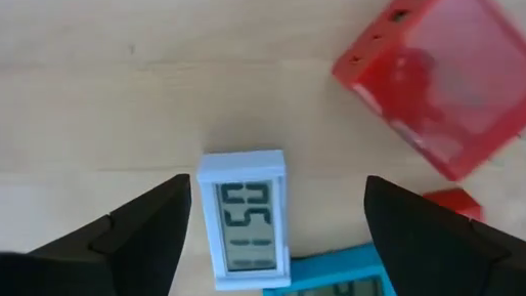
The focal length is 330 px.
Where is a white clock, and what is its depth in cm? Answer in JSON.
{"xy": [243, 219], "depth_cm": 13.6}
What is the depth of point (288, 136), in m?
0.141
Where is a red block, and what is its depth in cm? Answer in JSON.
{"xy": [452, 73], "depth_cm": 10.1}
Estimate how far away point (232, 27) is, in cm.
12.3
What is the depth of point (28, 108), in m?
0.137
